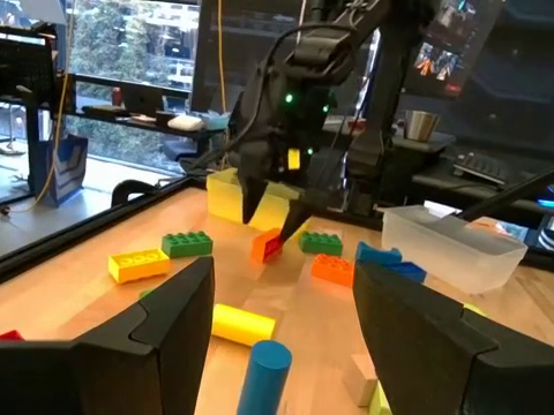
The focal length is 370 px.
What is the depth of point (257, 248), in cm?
53.6
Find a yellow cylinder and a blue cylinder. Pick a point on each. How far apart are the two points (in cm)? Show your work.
Yellow cylinder: at (240, 323), depth ≈ 35.1 cm
Blue cylinder: at (266, 375), depth ≈ 25.3 cm
Difference across the image ≈ 1.8 cm
Depth difference = 35.1 - 25.3 = 9.8 cm
Straight-line distance = √(difference across the image² + depth difference²) = √(1.8² + 9.8²) = 10.0 cm
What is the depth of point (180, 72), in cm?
325.6
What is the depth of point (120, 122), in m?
2.192
